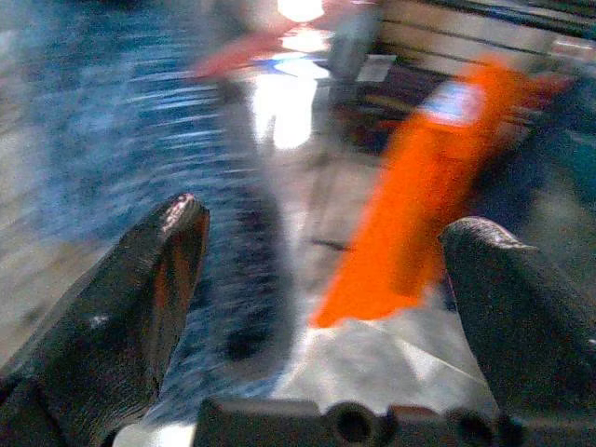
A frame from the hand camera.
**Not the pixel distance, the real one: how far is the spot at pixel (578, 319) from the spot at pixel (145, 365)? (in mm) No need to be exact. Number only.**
74

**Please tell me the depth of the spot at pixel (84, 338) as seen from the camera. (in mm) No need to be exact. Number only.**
56

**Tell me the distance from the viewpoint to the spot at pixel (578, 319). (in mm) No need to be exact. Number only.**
61

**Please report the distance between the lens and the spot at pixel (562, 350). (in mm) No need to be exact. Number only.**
60

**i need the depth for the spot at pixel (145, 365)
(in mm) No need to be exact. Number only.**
68

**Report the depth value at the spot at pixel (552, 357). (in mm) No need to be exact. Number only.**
62

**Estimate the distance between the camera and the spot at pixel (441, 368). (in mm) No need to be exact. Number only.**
941

